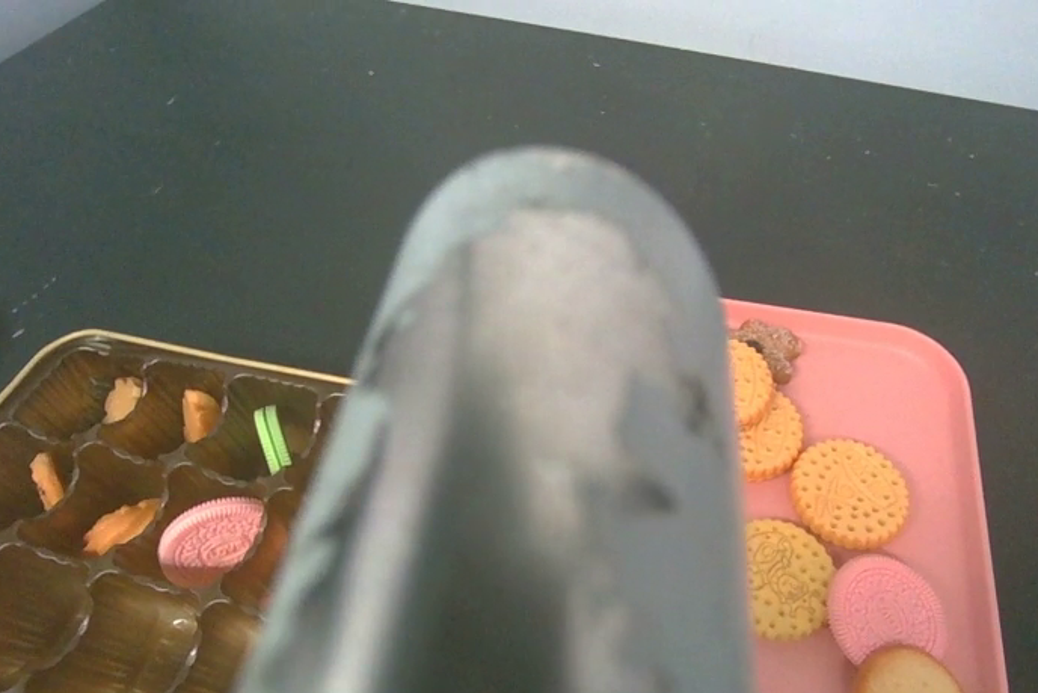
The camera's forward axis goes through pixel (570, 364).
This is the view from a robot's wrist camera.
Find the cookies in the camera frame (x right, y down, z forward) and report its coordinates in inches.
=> [4.5, 2.1, 10.5]
